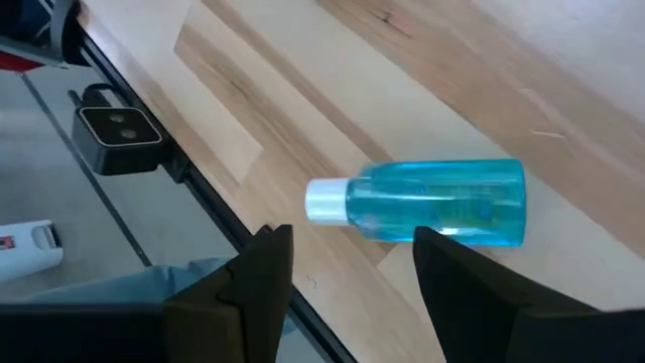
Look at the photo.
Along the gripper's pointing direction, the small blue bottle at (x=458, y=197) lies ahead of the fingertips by 2.5 centimeters.
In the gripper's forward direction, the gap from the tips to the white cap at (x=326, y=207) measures 4.6 centimeters.
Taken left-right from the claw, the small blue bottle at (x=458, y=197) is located 4.4 centimeters right.
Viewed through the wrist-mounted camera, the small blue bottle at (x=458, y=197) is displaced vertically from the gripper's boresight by 0.4 centimeters up.
